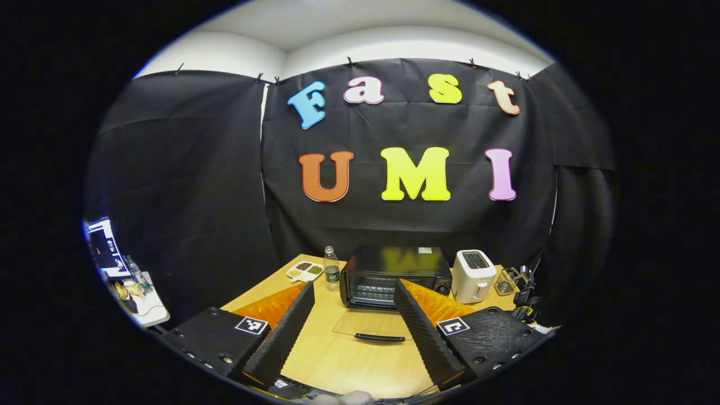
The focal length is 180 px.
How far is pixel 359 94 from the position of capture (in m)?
0.811

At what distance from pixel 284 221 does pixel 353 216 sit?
43.4 centimetres

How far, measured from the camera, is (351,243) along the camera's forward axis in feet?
3.056

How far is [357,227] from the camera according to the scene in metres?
0.916

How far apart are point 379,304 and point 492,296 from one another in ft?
1.445

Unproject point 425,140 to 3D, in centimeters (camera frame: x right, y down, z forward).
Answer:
(33.7, -38.1, 78.8)

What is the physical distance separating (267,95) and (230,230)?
1.046 meters

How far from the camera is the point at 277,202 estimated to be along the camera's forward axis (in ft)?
3.307

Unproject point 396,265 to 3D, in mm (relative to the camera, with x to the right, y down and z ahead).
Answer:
(116, 194, 497)

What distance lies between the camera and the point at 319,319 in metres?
0.465

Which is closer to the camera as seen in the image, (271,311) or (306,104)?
(271,311)

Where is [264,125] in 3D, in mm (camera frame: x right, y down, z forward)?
(-607, -611, 936)

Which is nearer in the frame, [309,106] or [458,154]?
[458,154]

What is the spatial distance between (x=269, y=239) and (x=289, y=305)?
3.502ft

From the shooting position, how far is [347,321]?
1.514 feet

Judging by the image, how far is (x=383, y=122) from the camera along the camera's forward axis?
0.816m

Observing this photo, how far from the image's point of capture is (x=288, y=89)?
885 mm

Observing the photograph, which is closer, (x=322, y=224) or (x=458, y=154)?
(x=458, y=154)

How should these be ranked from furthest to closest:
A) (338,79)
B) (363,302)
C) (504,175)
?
(338,79) → (504,175) → (363,302)

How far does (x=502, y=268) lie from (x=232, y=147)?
5.230 feet

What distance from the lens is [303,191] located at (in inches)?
38.14

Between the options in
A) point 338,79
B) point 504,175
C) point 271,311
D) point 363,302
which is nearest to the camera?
point 271,311

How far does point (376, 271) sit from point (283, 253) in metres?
0.818
